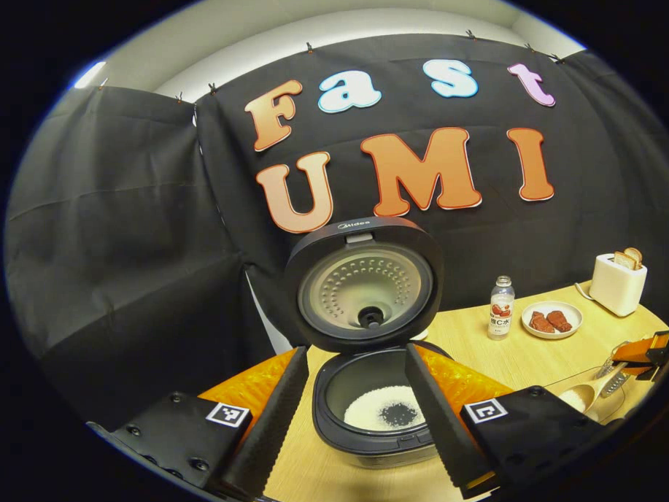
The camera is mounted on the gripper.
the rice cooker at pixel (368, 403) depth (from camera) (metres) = 0.34
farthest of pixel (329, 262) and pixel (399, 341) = pixel (399, 341)
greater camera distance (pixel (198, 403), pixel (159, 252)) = pixel (159, 252)
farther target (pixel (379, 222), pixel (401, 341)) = pixel (401, 341)
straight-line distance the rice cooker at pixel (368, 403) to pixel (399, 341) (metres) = 0.15
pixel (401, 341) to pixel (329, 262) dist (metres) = 0.22
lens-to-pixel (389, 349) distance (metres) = 0.36
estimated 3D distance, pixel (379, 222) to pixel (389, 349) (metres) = 0.25
